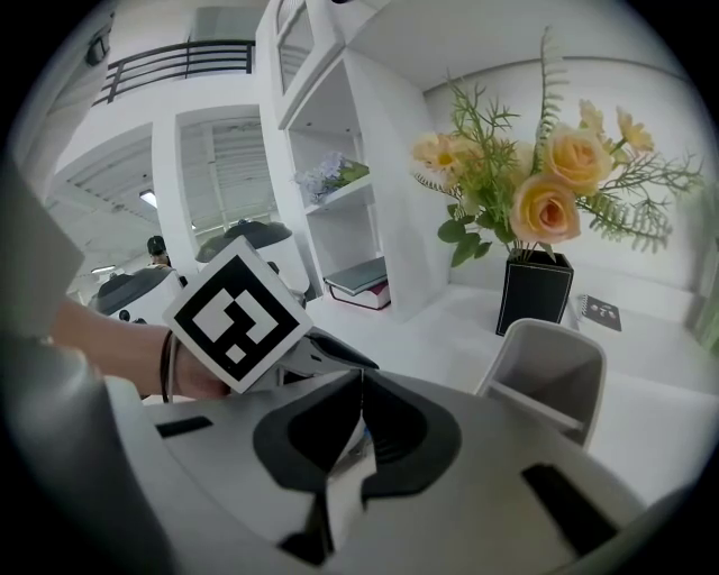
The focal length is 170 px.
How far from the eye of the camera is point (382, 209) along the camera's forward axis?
0.233 m

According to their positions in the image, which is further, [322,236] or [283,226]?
[283,226]

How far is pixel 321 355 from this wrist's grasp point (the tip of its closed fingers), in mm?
39

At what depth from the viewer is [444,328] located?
10.66 inches

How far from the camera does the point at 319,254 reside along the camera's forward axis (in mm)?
463

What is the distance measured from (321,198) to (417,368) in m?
0.351

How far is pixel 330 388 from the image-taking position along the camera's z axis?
0.080 meters

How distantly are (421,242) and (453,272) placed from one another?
0.168 meters

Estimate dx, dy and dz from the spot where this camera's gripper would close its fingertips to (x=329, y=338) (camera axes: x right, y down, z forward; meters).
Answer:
(-0.029, 0.003, 0.073)

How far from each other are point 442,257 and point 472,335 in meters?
0.203

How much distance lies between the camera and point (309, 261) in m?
1.051

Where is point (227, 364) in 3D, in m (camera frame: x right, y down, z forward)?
(-0.073, 0.042, 0.073)

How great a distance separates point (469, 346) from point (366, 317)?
199 millimetres

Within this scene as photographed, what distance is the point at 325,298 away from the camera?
1.585 feet

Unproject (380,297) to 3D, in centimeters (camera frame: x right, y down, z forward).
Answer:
(3.5, 1.9, 33.4)

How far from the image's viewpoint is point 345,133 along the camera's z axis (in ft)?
1.363

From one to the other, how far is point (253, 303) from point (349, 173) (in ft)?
1.071

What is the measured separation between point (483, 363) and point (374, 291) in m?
0.220

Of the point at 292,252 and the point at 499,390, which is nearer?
the point at 499,390

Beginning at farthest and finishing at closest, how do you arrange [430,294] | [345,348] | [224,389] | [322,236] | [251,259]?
[322,236] → [430,294] → [345,348] → [224,389] → [251,259]

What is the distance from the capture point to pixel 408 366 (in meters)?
0.217

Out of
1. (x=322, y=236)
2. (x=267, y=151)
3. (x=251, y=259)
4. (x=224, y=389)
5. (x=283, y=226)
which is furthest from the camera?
(x=267, y=151)

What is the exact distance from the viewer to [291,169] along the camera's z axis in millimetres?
381

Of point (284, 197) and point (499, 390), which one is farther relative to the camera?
point (284, 197)

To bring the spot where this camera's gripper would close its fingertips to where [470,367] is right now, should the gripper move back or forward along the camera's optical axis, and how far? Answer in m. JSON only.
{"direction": "forward", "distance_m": 0.080}

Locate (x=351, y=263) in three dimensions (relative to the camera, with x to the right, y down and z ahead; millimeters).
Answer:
(-37, -77, 538)

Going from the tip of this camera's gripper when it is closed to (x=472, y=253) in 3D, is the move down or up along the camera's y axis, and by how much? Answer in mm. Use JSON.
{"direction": "up", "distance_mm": 91}
